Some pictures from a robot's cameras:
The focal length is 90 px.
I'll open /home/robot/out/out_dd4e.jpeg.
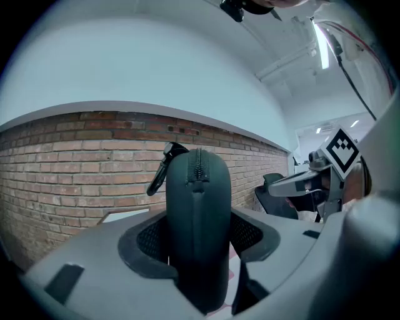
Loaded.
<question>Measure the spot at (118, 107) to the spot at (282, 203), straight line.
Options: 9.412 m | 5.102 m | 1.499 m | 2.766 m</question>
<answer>1.499 m</answer>
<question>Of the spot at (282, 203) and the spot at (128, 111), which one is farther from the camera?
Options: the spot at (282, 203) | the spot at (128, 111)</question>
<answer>the spot at (282, 203)</answer>
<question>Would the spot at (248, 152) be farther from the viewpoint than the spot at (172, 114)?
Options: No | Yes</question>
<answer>Yes</answer>
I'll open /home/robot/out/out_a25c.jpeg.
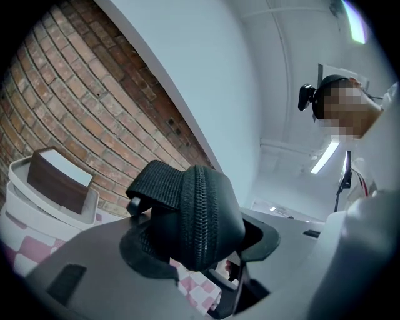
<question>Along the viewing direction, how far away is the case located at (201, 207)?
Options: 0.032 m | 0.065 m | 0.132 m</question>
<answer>0.065 m</answer>
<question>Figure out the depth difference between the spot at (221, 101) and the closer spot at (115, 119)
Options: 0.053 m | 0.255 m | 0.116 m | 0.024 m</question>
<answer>0.255 m</answer>
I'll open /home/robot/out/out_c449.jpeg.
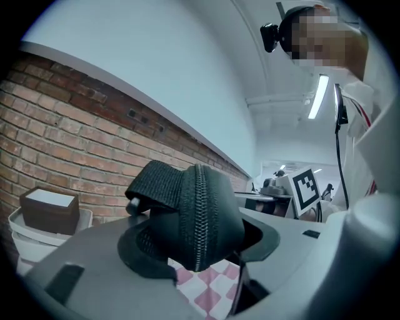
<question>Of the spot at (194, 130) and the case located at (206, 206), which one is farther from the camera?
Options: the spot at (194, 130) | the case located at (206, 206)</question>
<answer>the spot at (194, 130)</answer>
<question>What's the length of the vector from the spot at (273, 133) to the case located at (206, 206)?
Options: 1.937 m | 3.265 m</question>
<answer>3.265 m</answer>
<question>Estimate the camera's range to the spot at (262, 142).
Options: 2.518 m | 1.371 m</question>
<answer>2.518 m</answer>
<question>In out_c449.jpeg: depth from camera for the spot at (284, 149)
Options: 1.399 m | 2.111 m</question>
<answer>2.111 m</answer>
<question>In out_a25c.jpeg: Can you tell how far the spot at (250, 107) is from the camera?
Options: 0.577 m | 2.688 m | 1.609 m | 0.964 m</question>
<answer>0.964 m</answer>
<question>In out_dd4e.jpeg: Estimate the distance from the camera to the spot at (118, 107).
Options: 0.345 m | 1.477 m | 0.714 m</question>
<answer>0.345 m</answer>
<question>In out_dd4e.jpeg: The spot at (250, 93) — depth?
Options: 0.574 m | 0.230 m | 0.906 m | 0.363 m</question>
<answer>0.906 m</answer>
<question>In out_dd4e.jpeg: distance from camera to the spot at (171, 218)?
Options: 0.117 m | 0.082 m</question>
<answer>0.082 m</answer>
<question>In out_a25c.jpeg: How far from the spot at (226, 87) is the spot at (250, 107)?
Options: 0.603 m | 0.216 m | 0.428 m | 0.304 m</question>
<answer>0.603 m</answer>
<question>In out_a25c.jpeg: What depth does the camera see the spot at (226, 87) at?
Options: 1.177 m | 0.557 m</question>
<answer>0.557 m</answer>
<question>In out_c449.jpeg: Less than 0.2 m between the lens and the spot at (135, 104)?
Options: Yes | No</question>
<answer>No</answer>
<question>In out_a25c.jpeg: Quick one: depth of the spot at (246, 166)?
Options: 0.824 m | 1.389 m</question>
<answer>1.389 m</answer>
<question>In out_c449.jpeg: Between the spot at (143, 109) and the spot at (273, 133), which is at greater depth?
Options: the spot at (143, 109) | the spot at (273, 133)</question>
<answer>the spot at (273, 133)</answer>
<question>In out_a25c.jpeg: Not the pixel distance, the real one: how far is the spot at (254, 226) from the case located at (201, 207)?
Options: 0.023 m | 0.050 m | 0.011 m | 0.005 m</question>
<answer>0.050 m</answer>
